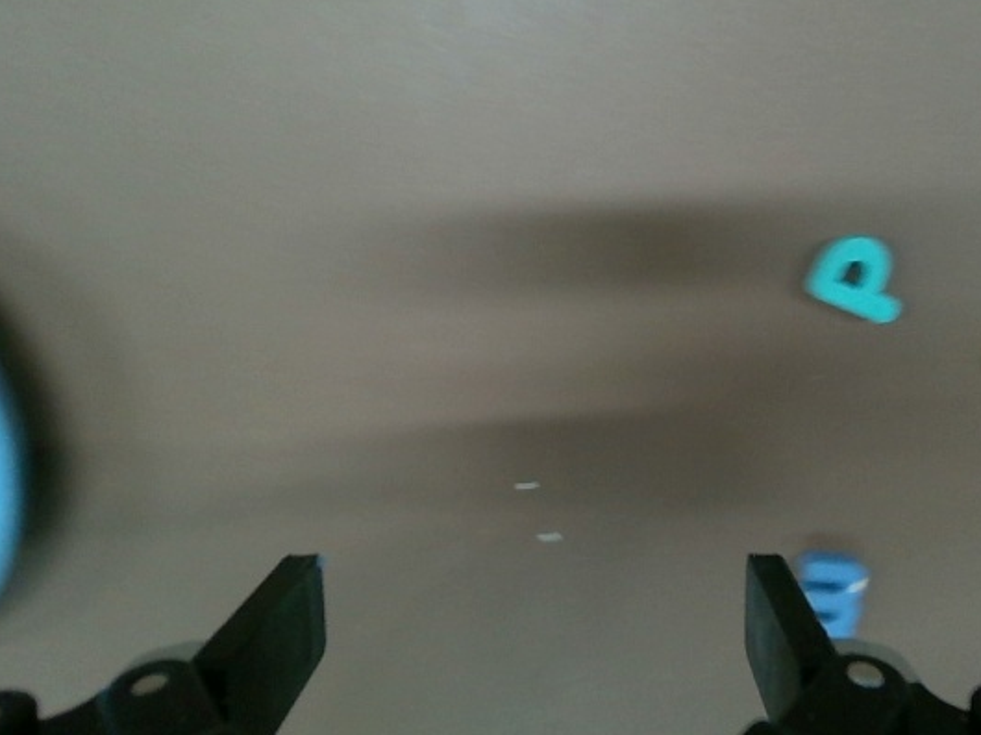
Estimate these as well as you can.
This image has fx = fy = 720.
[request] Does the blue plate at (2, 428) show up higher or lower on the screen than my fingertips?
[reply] higher
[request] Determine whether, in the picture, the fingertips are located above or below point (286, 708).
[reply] above
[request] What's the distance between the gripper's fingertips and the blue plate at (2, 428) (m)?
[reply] 0.209
